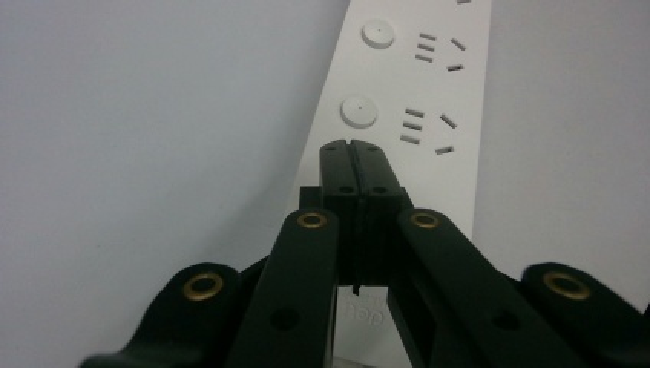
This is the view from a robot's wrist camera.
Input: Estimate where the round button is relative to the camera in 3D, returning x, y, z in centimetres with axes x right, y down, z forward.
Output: (1.5, -3.0, 13.8)
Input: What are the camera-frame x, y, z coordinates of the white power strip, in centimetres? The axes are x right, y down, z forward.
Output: (3.8, -2.9, 14.1)
